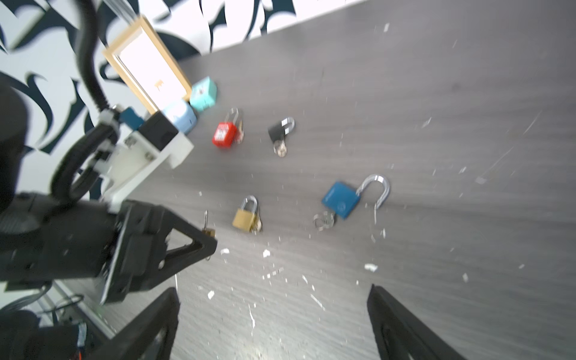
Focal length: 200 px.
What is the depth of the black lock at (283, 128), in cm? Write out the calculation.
Actual span ≈ 5.1 cm
Edges: (270, 136), (294, 123)
Span in pixels = √((294 − 270)² + (136 − 123)²) = 27 px
Depth = focal length × actual span / span in pixels = 200 × 5.1 / 27 = 37.8 cm
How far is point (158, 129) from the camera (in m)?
0.188
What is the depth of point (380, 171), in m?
0.268
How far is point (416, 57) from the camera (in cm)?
31.5
